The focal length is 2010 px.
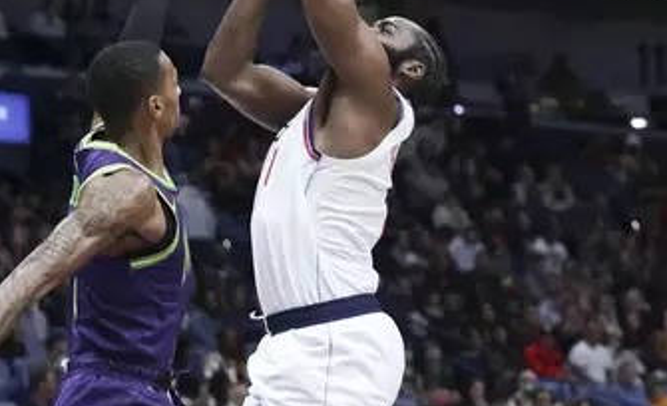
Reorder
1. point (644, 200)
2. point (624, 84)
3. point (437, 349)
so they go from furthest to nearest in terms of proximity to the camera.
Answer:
1. point (624, 84)
2. point (644, 200)
3. point (437, 349)

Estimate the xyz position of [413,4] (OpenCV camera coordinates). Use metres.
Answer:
(1.06, -2.63, 26.69)

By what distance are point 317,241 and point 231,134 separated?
46.2 ft

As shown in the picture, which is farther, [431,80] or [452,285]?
[452,285]

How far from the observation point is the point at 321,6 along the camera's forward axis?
560 cm

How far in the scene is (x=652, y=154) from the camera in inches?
983

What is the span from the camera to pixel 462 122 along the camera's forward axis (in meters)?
23.1

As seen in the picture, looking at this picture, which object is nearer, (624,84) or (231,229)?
(231,229)

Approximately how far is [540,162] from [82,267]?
1807cm

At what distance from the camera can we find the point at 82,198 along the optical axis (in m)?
5.19

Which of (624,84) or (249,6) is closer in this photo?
(249,6)

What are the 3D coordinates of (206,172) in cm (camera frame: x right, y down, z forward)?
(-119, -29, 1876)

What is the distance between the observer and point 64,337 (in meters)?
14.8

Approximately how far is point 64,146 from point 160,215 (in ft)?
45.1

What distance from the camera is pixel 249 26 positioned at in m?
6.06

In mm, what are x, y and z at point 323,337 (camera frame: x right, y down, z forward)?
(-29, 382, 5726)

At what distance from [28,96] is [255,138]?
2300mm

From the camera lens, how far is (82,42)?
20038 mm

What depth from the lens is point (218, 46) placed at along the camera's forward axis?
614cm

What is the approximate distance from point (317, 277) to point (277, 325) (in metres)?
0.19

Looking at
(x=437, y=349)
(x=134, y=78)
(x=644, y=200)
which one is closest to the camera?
(x=134, y=78)

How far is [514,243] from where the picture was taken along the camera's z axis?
2100 cm

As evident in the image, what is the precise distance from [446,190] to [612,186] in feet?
10.2
